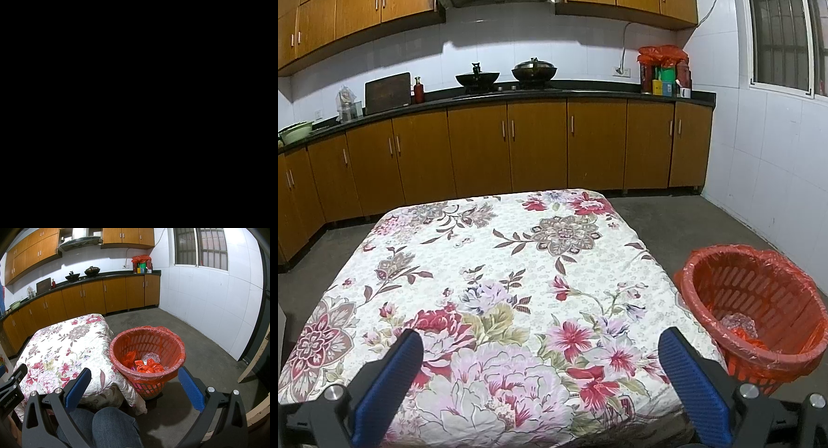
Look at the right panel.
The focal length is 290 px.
Between pixel (372, 170) and pixel (366, 267), how far is it? [centimeters] -> 159.0
What's the range from the camera to the floral-clothed table @ (496, 284)? [centimeters] -> 39.0
Tell me the distance from the camera to the basket @ (772, 293). [centimeters] -> 42.1
Who's closer to the camera, pixel (657, 21) or pixel (323, 353)? -> pixel (323, 353)
In terms of depth, which comes first from the camera: pixel (372, 170) or pixel (673, 348)? -> pixel (673, 348)
Pixel (366, 267) or pixel (359, 386): which one is farther away from the camera? -> pixel (366, 267)
What's the straight distance from the basket @ (772, 293) over to the floral-clothed table @ (496, 284)? [centimeters] -> 50.7
What's the depth of pixel (721, 208) in this frame? [centimeters] -> 193.3
